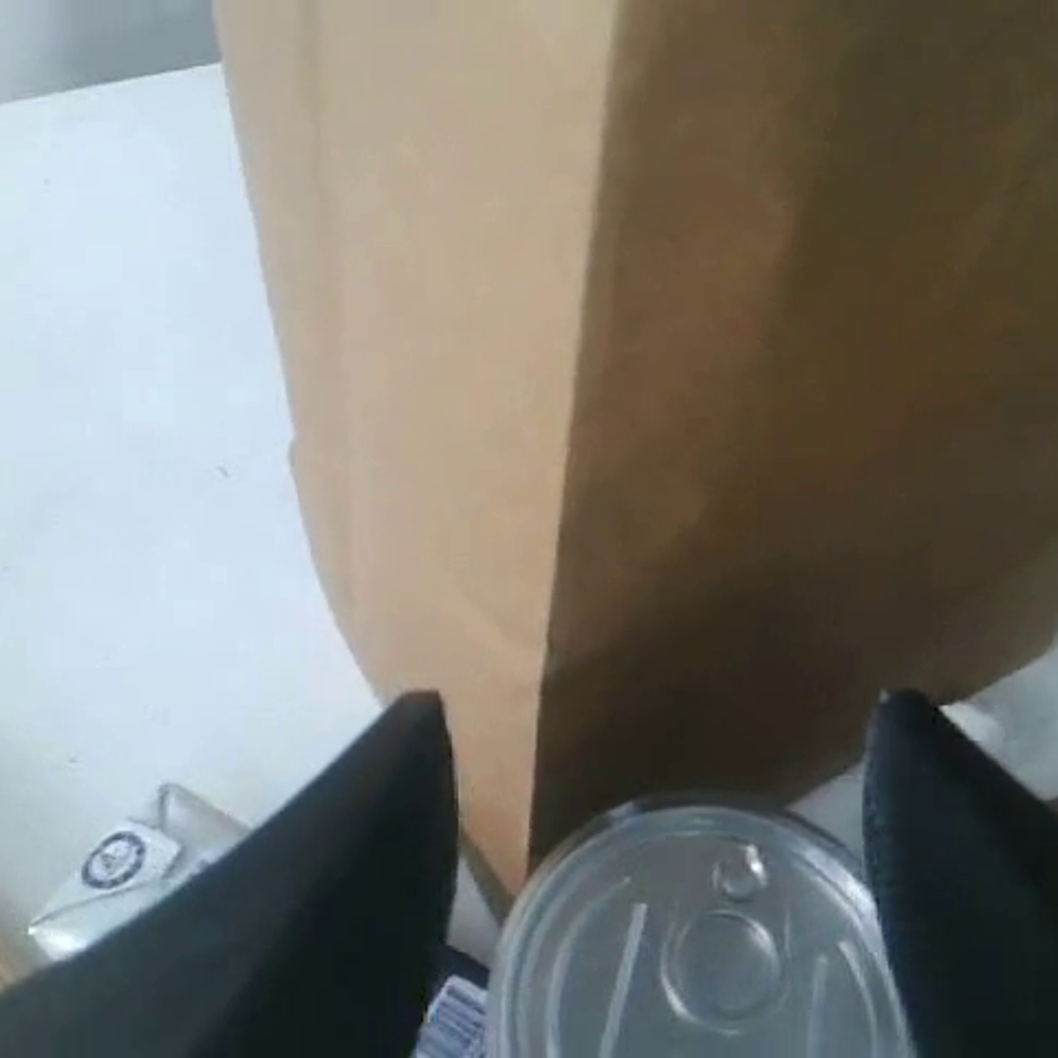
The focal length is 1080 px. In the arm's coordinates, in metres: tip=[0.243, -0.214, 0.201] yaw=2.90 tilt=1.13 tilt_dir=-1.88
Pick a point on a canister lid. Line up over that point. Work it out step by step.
Canister lid: at (706, 937)
Going straight down, the gripper lands at: (586, 1007)
Offset right in the picture ~ 0.021 m
Offset up in the picture ~ 0.012 m
Picture right, in the arm's axes = (cos(yaw), sin(yaw)) = (cos(2.90), sin(2.90)) = (-0.971, 0.239)
Picture up, in the arm's axes = (-sin(yaw), cos(yaw)) = (-0.239, -0.971)
Move = offset right * picture right + offset up * picture up = 0.021 * (-0.971, 0.239) + 0.012 * (-0.239, -0.971) = (-0.023, -0.007) m
Target = tip + move = (0.243, -0.214) + (-0.023, -0.007) = (0.220, -0.221) m
Distance to move = sqrt((-0.023)**2 + (-0.007)**2) = 0.024 m
Lined up to begin with (within 0.02 m)? 0.024 >= 0.02, so no
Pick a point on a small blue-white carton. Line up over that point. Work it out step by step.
Small blue-white carton: at (133, 847)
Going straight down, the gripper lands at: (586, 1007)
Offset right in the picture ~ -0.099 m
Offset up in the picture ~ 0.054 m
Picture right, in the arm's axes = (cos(yaw), sin(yaw)) = (cos(2.90), sin(2.90)) = (-0.971, 0.239)
Picture up, in the arm's axes = (-sin(yaw), cos(yaw)) = (-0.239, -0.971)
Move = offset right * picture right + offset up * picture up = -0.099 * (-0.971, 0.239) + 0.054 * (-0.239, -0.971) = (0.083, -0.076) m
Target = tip + move = (0.243, -0.214) + (0.083, -0.076) = (0.326, -0.290) m
Distance to move = sqrt(0.083**2 + (-0.076)**2) = 0.113 m
Lined up to begin with (within 0.02 m)? 0.113 >= 0.02, so no
